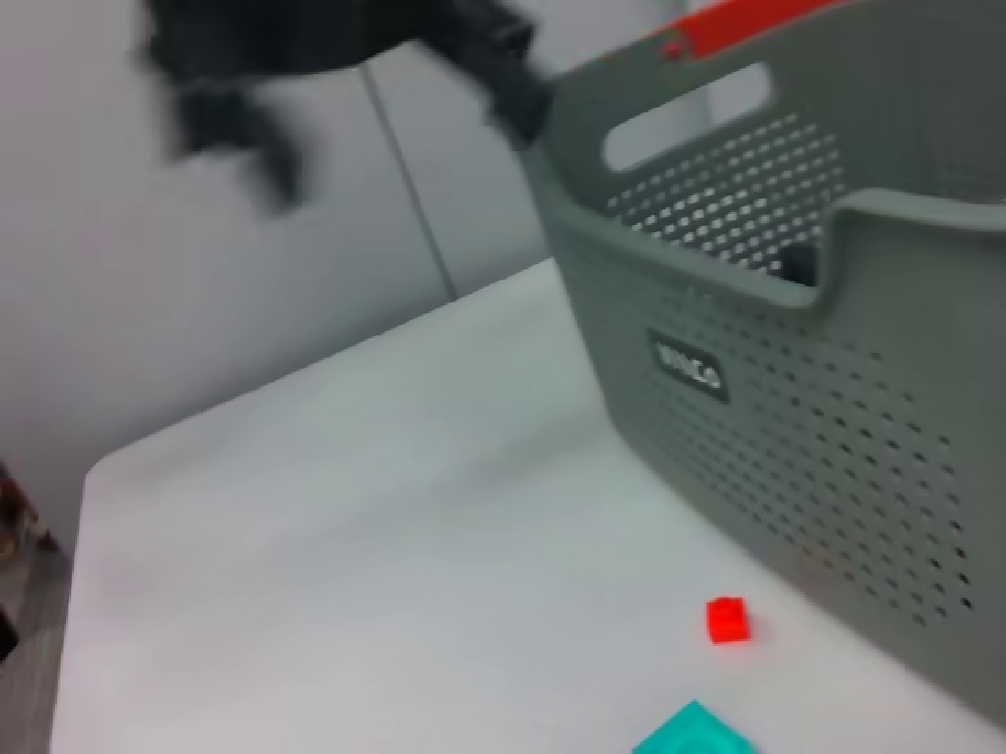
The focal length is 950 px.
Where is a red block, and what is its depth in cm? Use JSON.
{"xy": [725, 613], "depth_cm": 38.9}
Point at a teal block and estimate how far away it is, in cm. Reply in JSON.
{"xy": [708, 726], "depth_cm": 34.5}
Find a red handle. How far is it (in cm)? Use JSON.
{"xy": [711, 30], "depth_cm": 51.9}
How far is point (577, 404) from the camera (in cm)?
58.4
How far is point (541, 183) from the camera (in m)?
0.424
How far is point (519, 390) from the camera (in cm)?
62.4
